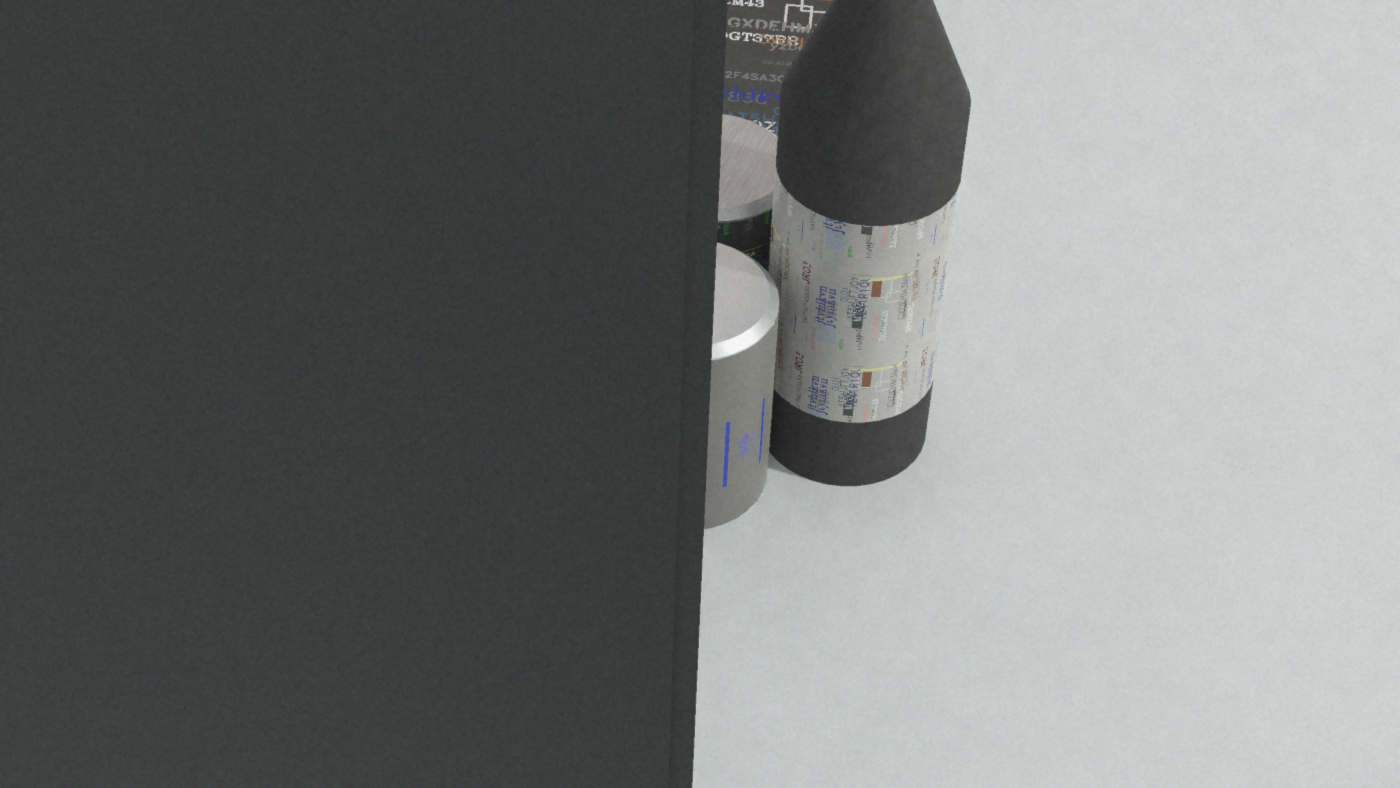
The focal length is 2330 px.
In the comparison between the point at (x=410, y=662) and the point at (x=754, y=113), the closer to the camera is the point at (x=410, y=662).
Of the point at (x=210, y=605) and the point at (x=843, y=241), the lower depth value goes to the point at (x=210, y=605).
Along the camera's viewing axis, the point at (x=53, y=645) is 19 inches out.
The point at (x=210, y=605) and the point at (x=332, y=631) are 1 inch apart.
